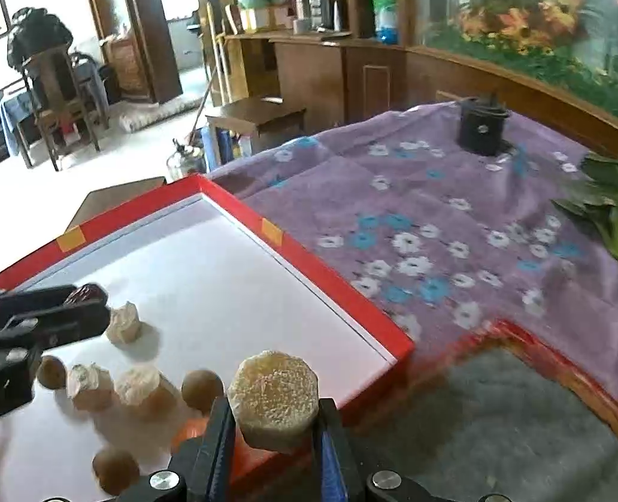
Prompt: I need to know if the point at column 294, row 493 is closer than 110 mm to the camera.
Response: no

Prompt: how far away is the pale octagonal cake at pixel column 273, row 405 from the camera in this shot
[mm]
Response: about 100 mm

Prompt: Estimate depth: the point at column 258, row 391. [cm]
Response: about 10.3 cm

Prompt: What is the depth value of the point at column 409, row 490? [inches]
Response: about 2.6 in

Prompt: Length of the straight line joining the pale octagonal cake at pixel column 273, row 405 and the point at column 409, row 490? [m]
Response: about 0.048 m

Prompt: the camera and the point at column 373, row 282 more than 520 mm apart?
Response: no

